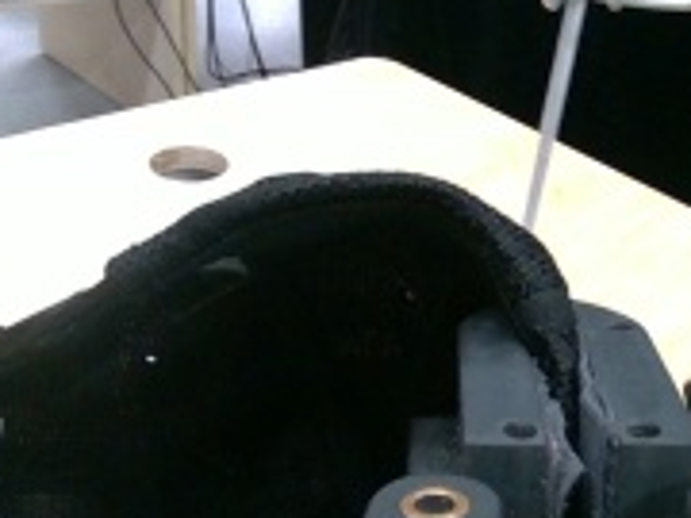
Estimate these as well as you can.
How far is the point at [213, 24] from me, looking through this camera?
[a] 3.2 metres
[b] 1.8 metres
b
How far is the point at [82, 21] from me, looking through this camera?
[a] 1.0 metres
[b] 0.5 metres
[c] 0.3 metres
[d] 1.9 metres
d
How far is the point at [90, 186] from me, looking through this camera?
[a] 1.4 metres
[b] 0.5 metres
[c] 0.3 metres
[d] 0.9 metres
b
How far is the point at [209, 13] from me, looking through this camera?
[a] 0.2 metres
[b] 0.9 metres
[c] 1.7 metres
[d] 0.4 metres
c
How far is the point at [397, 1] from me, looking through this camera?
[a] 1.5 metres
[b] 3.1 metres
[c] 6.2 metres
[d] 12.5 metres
a
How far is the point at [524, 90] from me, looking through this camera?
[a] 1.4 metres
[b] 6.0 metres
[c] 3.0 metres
a
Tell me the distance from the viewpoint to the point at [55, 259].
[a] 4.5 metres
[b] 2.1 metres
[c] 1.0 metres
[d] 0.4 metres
d
